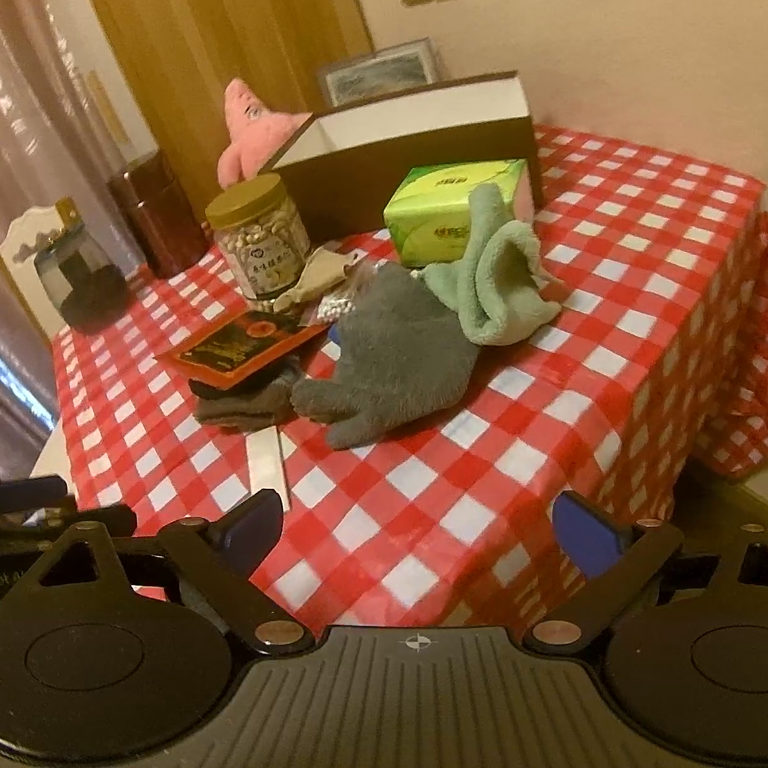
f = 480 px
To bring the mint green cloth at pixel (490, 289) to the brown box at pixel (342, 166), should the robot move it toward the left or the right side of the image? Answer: left
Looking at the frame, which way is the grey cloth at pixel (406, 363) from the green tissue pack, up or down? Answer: down
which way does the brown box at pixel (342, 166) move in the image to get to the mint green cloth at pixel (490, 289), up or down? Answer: down
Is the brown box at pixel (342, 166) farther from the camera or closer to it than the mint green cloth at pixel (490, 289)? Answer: farther
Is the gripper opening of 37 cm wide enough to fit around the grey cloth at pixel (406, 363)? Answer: yes
